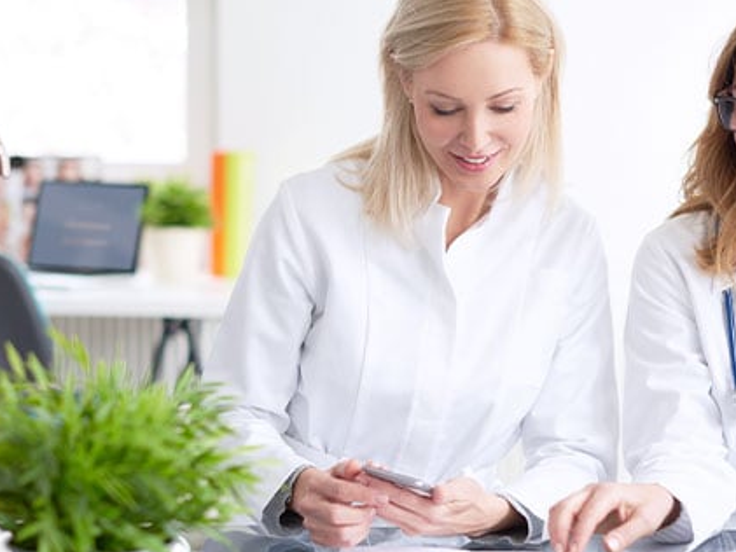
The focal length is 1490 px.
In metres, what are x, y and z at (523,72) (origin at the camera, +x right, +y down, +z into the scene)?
(0.19, -0.25, 1.84)

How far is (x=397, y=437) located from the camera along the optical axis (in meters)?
1.96

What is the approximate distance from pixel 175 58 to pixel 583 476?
291 cm

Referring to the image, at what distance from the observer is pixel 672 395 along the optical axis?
1820 millimetres

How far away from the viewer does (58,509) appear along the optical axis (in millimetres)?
1068

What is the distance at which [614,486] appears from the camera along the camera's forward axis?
1.54 metres

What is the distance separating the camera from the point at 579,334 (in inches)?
76.9

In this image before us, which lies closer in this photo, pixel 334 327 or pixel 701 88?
pixel 334 327

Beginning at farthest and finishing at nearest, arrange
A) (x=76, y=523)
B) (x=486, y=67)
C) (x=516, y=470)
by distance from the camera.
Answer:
(x=516, y=470)
(x=486, y=67)
(x=76, y=523)

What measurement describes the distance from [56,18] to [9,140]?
39 centimetres

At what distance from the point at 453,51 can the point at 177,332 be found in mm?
2367

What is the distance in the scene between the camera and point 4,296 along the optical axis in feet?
11.3

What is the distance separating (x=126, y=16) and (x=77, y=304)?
3.83 ft

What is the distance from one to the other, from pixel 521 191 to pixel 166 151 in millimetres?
2638

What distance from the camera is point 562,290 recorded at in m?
1.96

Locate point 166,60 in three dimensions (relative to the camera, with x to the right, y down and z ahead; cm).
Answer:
(-59, -64, 445)

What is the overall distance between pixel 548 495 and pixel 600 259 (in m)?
0.41

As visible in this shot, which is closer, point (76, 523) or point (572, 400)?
point (76, 523)

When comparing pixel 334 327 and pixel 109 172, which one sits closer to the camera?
pixel 334 327

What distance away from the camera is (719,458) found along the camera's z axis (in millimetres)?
1754

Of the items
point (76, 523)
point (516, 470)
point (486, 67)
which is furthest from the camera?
point (516, 470)

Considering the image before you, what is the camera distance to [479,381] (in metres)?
1.94

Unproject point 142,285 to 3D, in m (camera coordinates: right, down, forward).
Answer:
(-0.58, 0.02, 3.86)
